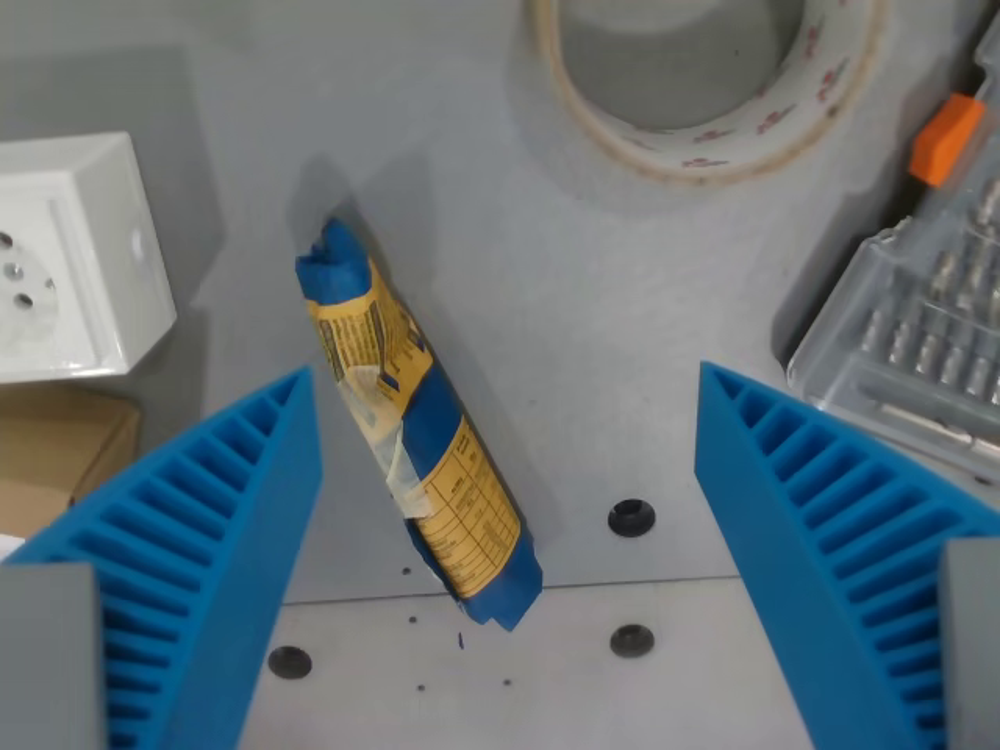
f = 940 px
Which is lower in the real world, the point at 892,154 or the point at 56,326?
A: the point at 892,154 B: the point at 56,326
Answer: A
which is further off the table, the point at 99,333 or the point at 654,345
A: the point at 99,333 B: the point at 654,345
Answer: A
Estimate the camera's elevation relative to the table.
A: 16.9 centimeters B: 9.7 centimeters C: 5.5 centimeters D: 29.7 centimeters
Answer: D
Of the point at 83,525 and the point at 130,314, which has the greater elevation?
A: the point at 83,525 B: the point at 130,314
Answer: A
